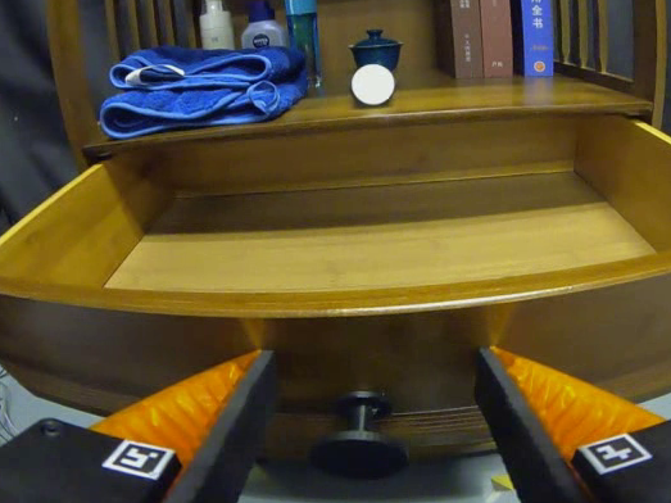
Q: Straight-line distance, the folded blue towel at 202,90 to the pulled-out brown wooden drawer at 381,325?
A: 11.9 inches
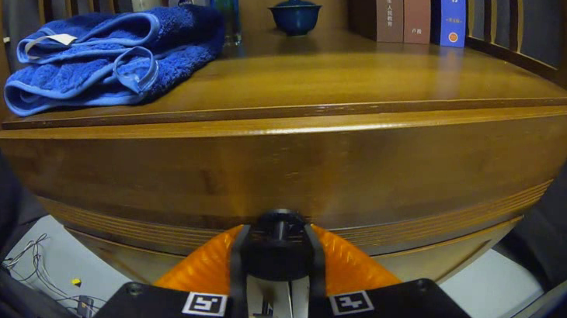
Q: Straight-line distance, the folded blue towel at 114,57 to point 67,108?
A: 2.4 inches
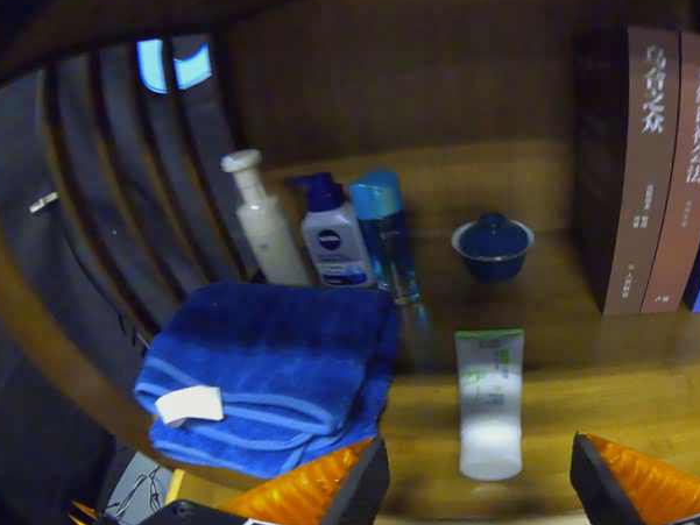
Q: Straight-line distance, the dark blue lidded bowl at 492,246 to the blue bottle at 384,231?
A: 3.9 inches
